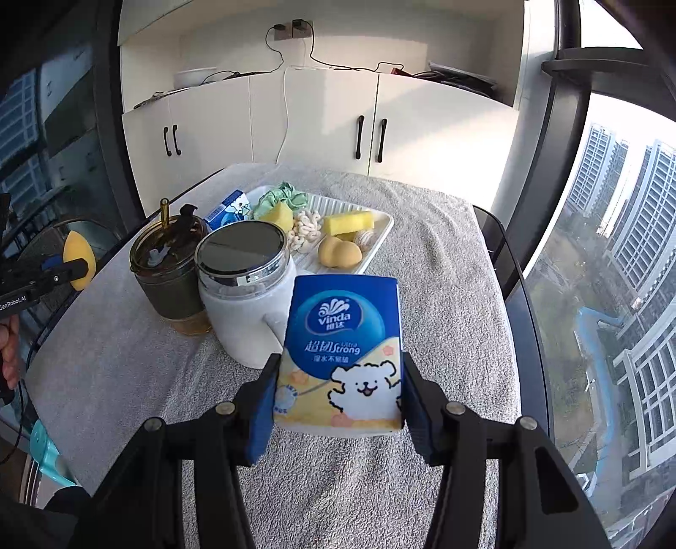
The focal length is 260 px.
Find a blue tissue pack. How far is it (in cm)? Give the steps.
Position in the image: (342, 351)
Opposite edges: (282, 356), (402, 356)
Span in the image = 402 - 282 = 120 px
Physical span ≈ 5.0 cm
Distance from the camera = focal length * physical span / span in the image = 260 * 5.0 / 120 = 10.8 cm
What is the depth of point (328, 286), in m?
0.122
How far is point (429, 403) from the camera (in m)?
0.079
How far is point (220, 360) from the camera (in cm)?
24.3
